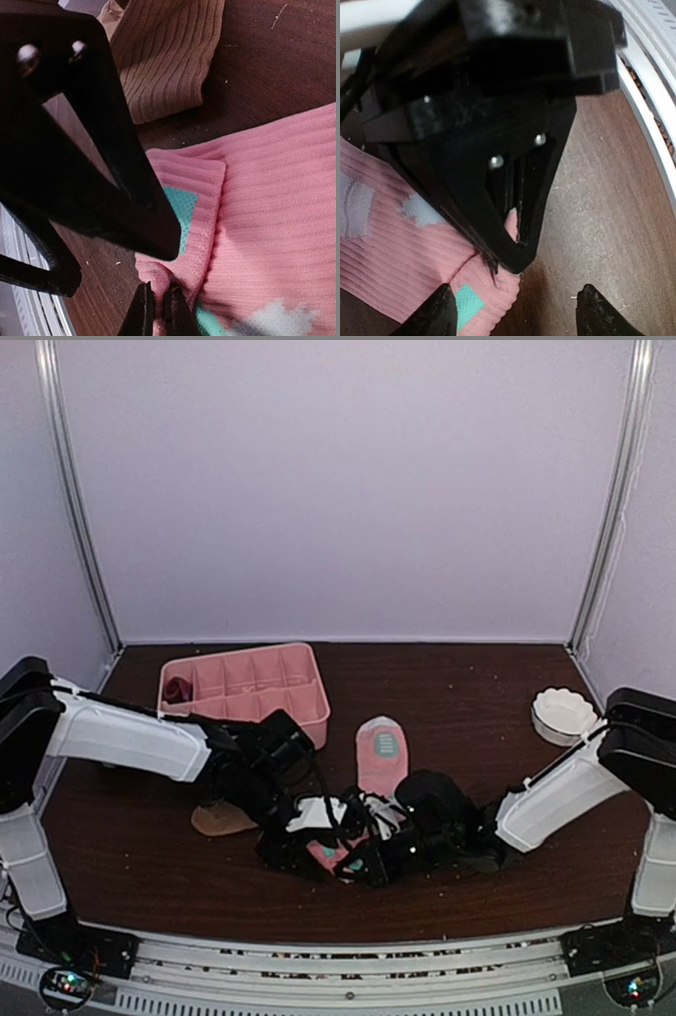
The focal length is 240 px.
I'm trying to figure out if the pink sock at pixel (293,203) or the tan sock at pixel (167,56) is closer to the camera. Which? the pink sock
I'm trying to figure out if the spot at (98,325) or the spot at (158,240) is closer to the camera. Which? the spot at (158,240)
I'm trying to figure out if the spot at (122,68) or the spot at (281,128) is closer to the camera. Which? the spot at (281,128)
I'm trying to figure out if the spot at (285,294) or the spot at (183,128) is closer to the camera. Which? the spot at (285,294)
